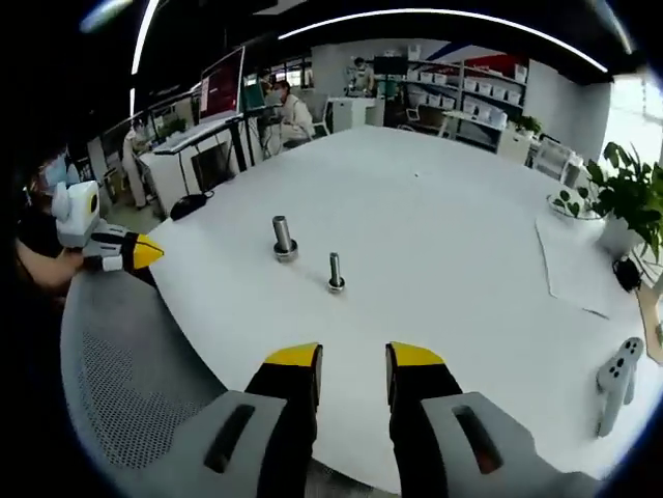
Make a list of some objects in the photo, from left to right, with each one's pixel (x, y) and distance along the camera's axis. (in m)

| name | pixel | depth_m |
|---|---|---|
| black computer mouse | [189, 203] | 0.448 |
| computer monitor | [221, 85] | 0.520 |
| metal bolt | [285, 249] | 0.310 |
| metal bolt | [336, 283] | 0.265 |
| white storage bin | [469, 84] | 3.081 |
| white storage bin | [469, 107] | 3.340 |
| white storage bin | [485, 88] | 2.914 |
| white storage bin | [497, 91] | 2.770 |

